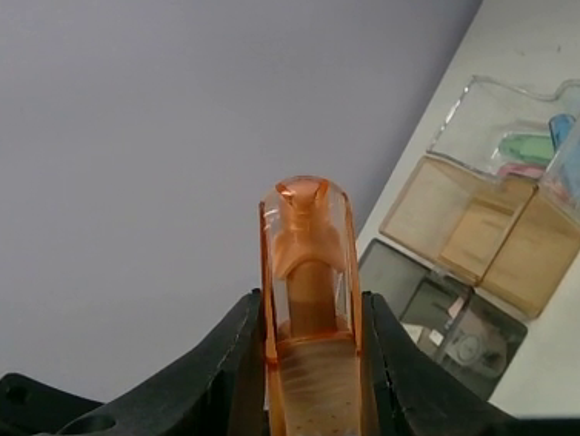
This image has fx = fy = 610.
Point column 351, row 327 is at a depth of 138mm.
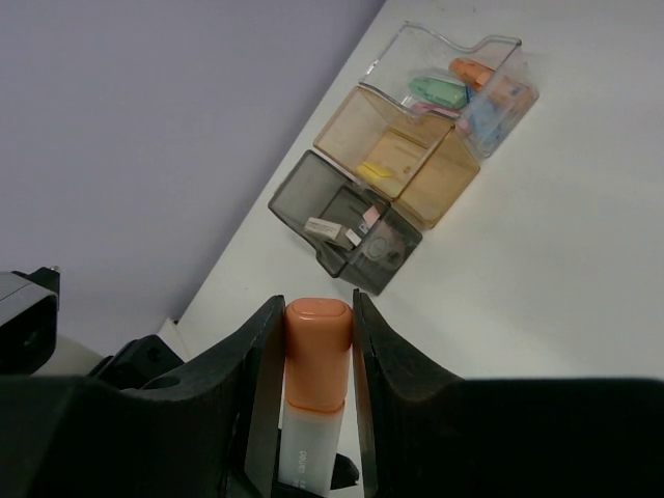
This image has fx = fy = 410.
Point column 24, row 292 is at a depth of 159mm.
